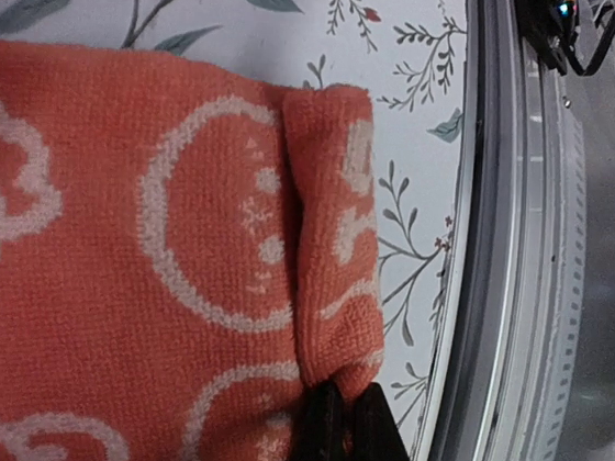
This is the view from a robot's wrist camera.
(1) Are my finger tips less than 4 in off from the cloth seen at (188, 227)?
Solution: yes
